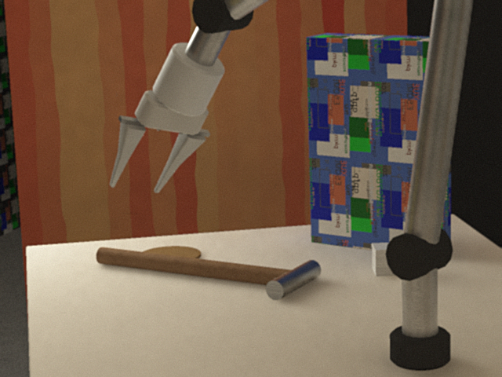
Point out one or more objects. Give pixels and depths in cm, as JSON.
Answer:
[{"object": "box", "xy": [363, 135], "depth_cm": 195.4}]

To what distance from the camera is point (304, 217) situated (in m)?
2.463

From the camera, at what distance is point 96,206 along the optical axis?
2.392 metres

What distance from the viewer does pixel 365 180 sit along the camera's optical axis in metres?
1.968

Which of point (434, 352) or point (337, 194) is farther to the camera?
point (337, 194)

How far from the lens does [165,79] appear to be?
5.464ft

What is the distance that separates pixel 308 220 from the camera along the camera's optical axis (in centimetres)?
246.5

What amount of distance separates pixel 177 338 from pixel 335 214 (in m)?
0.464

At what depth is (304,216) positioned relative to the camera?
8.079 feet

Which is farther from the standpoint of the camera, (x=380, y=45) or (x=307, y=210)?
(x=307, y=210)

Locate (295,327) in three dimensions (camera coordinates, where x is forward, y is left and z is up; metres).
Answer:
(1.647, -0.055, -0.172)

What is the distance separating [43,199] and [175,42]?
362 mm

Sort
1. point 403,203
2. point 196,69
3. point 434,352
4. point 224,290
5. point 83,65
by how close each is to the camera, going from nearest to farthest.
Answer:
point 434,352 < point 196,69 < point 224,290 < point 403,203 < point 83,65

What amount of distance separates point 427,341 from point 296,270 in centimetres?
35.5

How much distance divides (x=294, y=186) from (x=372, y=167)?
0.501 meters

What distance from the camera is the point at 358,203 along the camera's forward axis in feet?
6.505

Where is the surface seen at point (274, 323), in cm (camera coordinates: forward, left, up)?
(166.4, -2.9, -16.9)

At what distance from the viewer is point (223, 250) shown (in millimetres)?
2018
